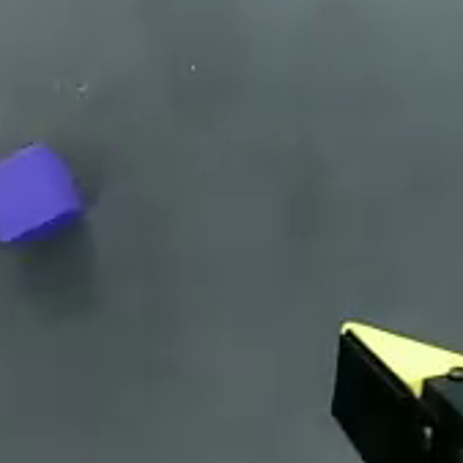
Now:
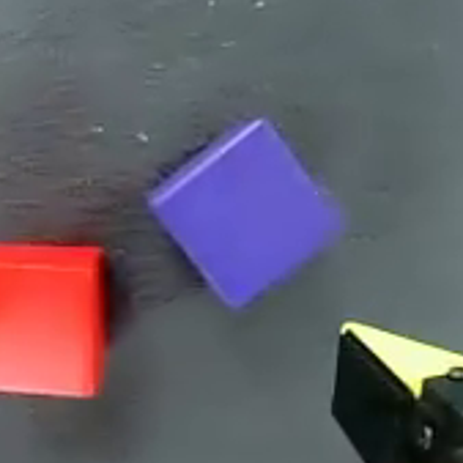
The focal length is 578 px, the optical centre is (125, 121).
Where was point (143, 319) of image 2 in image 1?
out of view
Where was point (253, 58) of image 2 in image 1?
[71, 122]
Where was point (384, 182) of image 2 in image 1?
[139, 213]
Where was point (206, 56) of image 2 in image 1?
[45, 116]
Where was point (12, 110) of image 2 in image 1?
out of view
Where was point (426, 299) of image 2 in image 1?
[158, 300]
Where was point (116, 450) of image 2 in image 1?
out of view
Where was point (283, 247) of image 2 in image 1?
[33, 219]
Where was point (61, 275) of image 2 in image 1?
out of view
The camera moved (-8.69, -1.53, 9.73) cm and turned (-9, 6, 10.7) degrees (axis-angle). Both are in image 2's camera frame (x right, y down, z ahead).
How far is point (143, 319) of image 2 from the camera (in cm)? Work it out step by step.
Match in image 1: out of view, so can't triangulate
Depth ≈ 14.7 cm
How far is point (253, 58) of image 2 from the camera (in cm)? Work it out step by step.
Match in image 1: (71, 122)
Lens distortion: small
Without the rotation = (71, 122) rotated by (9, -6, -10.7) degrees = (1, 46)
Disparity in x = 1 - 253 = -252 px
Pixels from centre = 1 - 125 = -124 px
Depth = (focal length · move right - pixels from centre · move ahead) / disparity = (578 · (-8.69) - (-124) · 9.73) / (-252) = (-5022.82 - (-1206.52)) / (-252) = -3816.3 / (-252) = 15.1 cm
